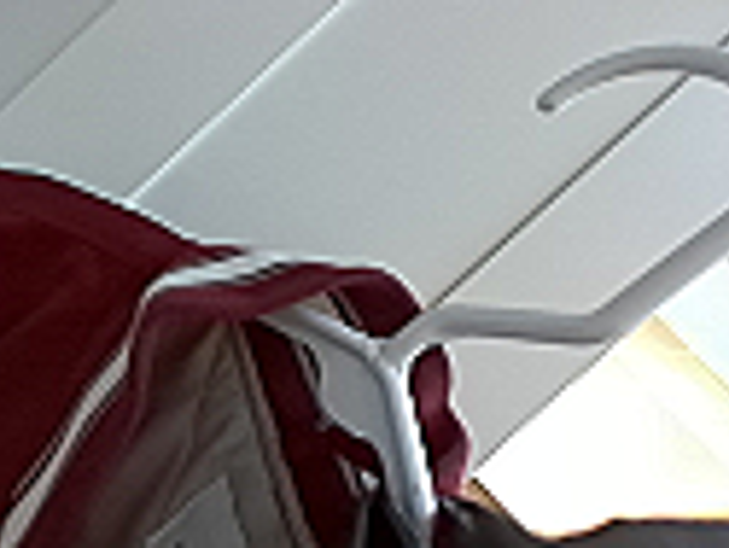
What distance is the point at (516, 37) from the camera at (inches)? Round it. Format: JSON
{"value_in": 14}

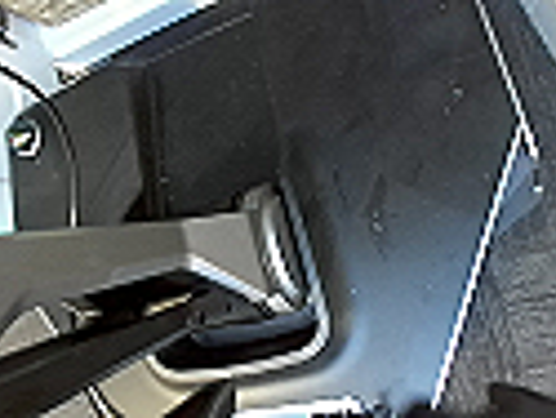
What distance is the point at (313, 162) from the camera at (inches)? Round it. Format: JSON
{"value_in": 16}

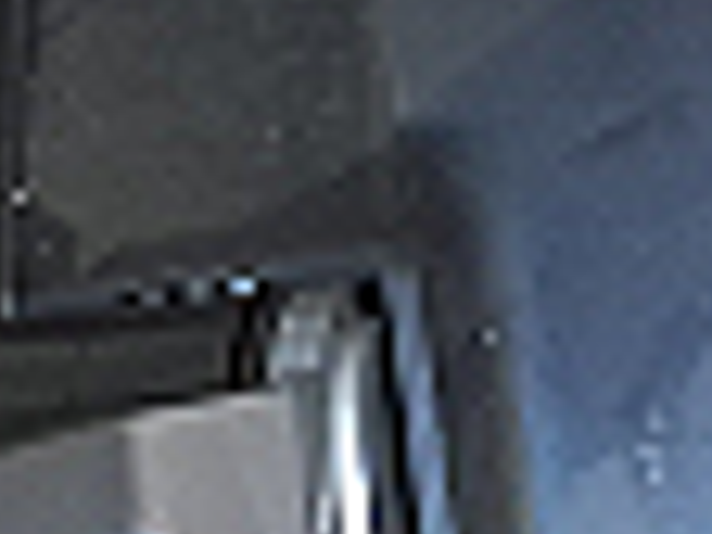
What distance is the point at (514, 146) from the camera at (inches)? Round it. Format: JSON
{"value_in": 16}

